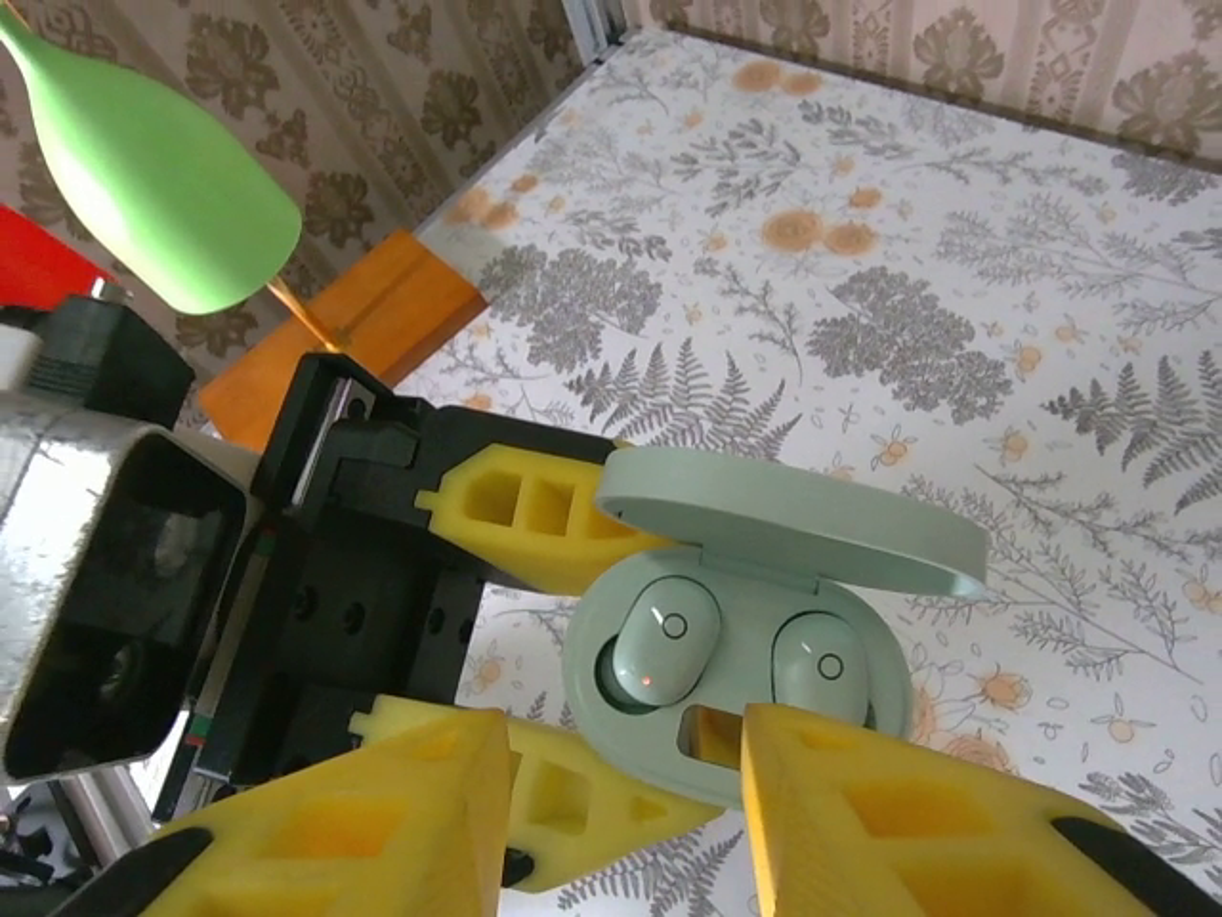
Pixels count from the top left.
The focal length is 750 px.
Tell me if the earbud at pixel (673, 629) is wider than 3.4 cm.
no
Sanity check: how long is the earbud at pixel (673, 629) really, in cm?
2.2
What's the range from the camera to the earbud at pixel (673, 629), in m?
0.122
